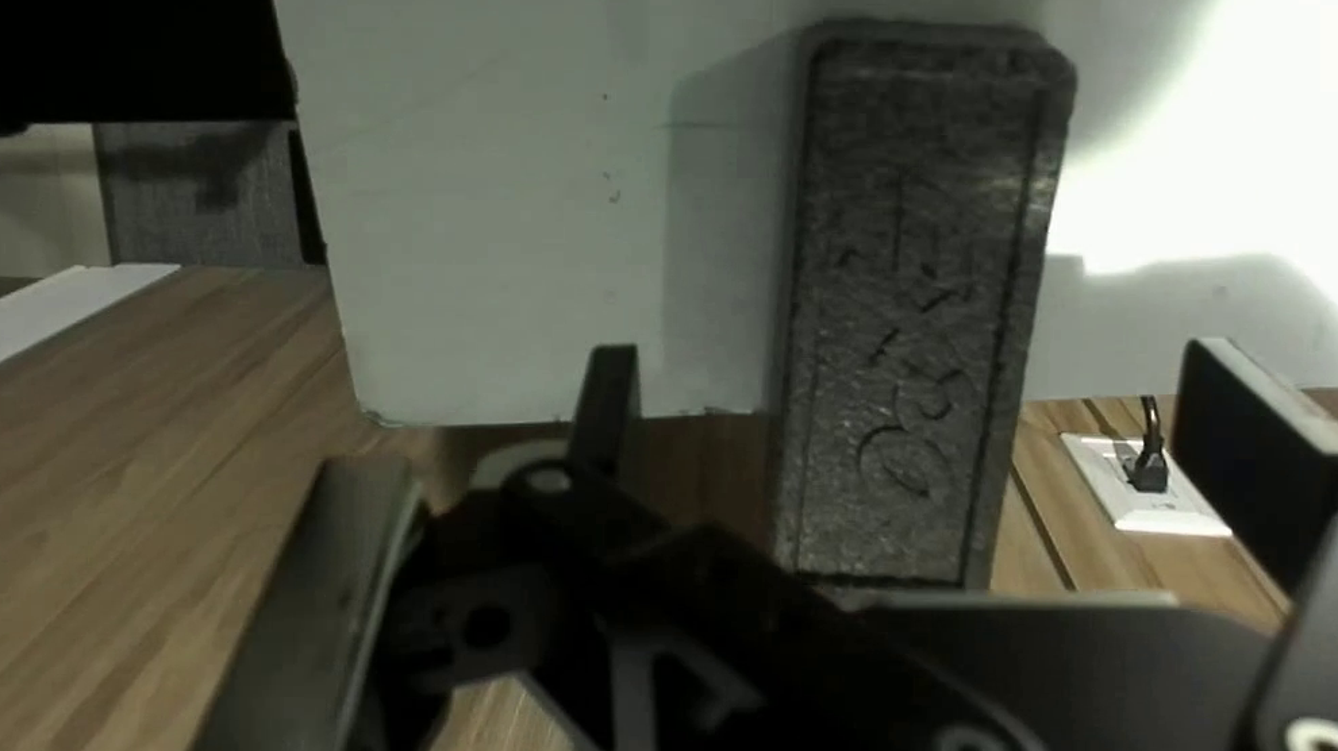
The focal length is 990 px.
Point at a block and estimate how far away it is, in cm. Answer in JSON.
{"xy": [919, 303], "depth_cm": 19.8}
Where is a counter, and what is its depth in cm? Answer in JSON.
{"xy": [107, 420], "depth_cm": 86.2}
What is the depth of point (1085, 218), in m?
0.22
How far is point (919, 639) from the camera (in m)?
0.09
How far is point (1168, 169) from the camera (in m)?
0.22
